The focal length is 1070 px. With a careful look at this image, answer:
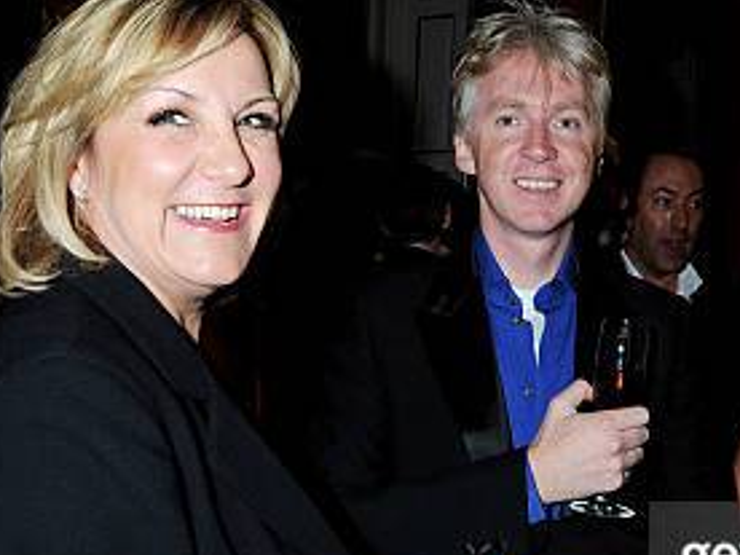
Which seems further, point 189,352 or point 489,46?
point 489,46

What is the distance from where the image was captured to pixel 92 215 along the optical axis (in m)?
1.42

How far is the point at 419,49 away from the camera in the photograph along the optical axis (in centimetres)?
623

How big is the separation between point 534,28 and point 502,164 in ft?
0.96

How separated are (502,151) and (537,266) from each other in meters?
0.24

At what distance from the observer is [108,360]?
43.5 inches

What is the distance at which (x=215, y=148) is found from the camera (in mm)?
1380

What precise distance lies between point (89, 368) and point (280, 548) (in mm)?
296

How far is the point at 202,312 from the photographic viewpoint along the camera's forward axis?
1583 mm

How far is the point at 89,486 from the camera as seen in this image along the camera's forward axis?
100 cm

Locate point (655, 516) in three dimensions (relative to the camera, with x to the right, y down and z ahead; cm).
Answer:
(52, 44, 189)

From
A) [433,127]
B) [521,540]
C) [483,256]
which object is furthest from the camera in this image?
[433,127]

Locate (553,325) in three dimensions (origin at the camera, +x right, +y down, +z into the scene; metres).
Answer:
(0.37, 0.10, 2.16)

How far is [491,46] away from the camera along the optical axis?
222 centimetres

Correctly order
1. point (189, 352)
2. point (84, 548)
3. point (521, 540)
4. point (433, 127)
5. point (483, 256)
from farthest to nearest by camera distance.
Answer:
point (433, 127), point (483, 256), point (521, 540), point (189, 352), point (84, 548)

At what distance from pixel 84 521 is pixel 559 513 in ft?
3.84

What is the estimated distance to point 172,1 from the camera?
138 centimetres

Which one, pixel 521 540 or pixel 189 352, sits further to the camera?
pixel 521 540

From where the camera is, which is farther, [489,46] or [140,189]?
[489,46]

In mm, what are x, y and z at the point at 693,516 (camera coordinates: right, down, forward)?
(607, 447, 1929)

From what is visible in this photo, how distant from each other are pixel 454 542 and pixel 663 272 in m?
3.31

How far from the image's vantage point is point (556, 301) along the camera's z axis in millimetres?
2157

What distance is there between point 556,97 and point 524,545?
0.91 m
